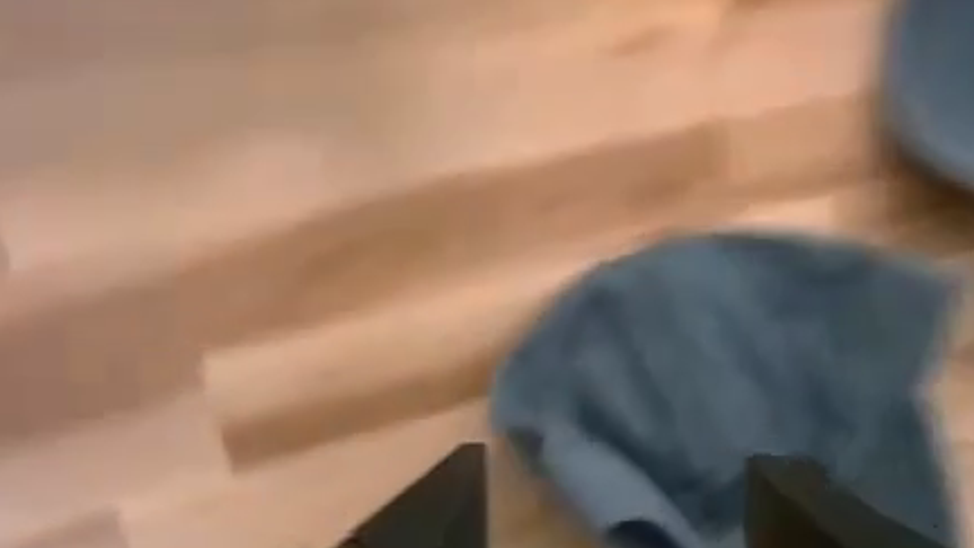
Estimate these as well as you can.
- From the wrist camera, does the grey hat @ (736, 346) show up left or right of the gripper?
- right
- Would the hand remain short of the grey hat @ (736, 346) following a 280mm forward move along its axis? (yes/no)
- no
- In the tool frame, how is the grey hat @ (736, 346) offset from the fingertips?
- right 61mm, down 50mm and forward 217mm
